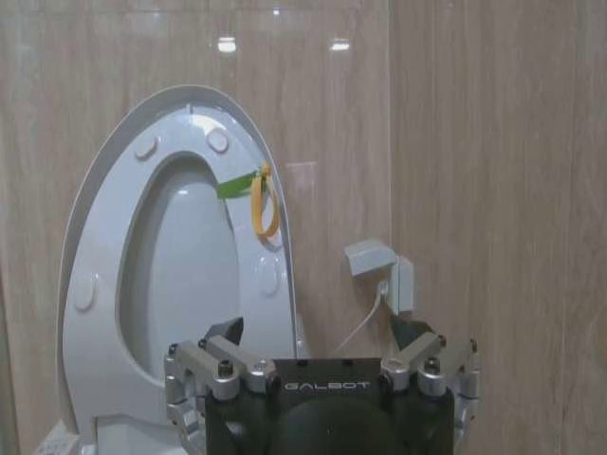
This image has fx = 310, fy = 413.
Query: Looking at the yellow strip, how wide is it? Use centimeters.
Result: 4.5
Query: From the camera, how far is the yellow strip? Use centimeters.
Result: 51.9
Query: If you stretched a string from the toilet bowl at (165, 261) straight to the yellow strip at (264, 175), how long would it be? Use centimeters.
Result: 22.6
